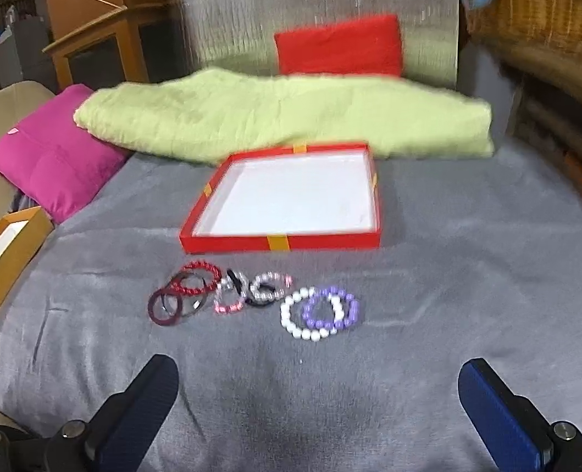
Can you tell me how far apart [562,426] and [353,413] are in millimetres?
240

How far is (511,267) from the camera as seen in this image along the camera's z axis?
363 mm

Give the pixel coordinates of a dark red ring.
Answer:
(165,309)

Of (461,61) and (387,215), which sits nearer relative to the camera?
(387,215)

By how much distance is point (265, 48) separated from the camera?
1.092 metres

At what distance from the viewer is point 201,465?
249 millimetres

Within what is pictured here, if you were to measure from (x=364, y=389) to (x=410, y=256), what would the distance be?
7.32 inches

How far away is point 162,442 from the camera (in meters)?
0.268

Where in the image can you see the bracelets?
(250, 298)

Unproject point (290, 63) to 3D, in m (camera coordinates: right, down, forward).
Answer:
(-0.011, -0.589, 1.045)

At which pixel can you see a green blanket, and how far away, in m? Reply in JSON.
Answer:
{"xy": [289, 119], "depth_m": 0.652}

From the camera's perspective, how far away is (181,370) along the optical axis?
1.060 feet

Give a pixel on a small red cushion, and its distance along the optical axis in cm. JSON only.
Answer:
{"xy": [338, 45], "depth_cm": 96.5}

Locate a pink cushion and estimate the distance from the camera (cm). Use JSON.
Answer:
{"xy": [53, 161], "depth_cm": 63.1}

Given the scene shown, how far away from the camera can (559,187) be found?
0.495m

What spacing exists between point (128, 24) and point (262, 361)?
1.142 m

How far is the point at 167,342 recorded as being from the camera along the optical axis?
1.157ft

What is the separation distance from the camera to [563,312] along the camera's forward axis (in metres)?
0.297

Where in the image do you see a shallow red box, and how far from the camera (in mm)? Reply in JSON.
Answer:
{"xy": [278, 243], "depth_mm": 433}

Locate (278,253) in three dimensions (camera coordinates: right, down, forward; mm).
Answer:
(-16, 22, 439)

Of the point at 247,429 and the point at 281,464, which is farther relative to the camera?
the point at 247,429

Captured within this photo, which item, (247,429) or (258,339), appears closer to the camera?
(247,429)

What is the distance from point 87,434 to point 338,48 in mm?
1137
